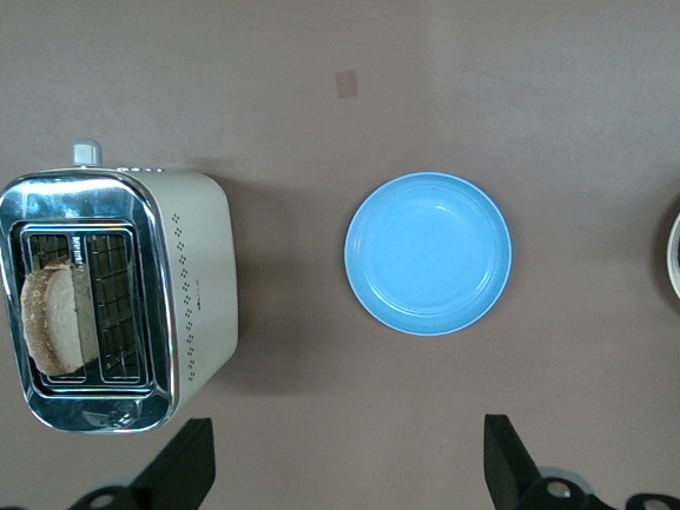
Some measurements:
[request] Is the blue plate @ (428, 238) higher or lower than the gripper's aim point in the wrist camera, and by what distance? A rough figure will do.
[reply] Up by 2 inches.
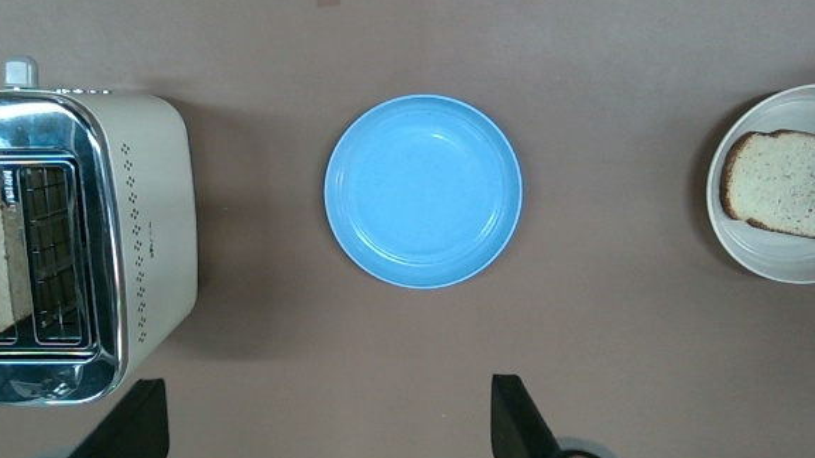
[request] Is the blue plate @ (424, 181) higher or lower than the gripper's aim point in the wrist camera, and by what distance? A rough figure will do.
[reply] Up by 1 inch.
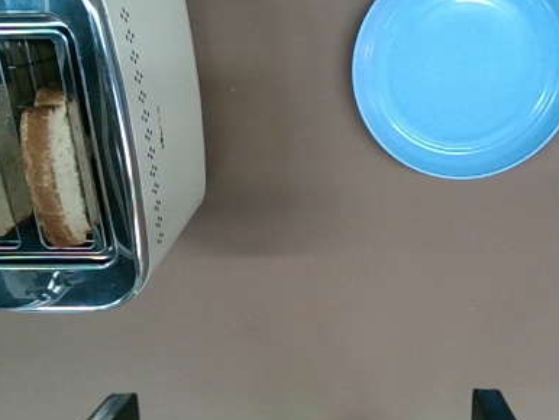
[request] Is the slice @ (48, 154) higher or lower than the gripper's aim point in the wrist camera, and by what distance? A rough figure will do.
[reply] Up by 3 inches.
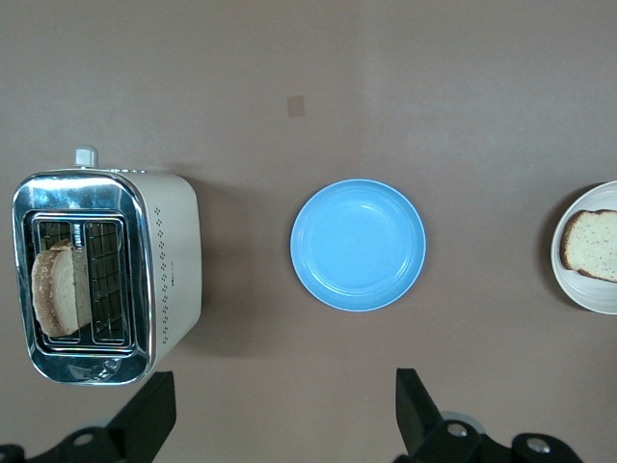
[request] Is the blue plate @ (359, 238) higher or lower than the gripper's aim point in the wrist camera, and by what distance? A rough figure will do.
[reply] Up by 1 inch.
